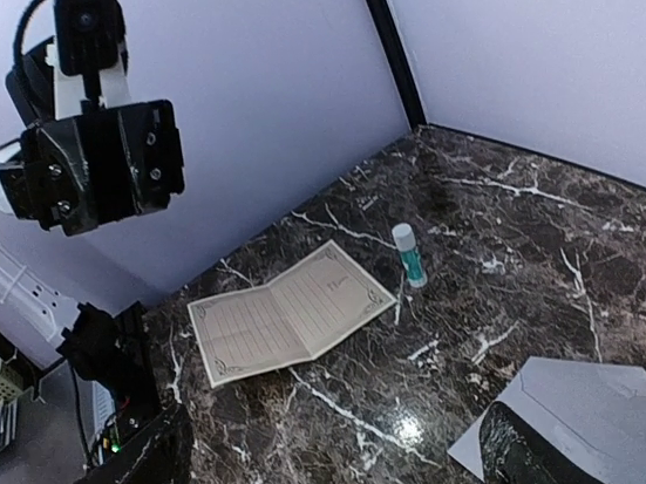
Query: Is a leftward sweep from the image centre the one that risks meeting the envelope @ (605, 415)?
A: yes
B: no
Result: B
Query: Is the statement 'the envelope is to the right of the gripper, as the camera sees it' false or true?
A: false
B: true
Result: B
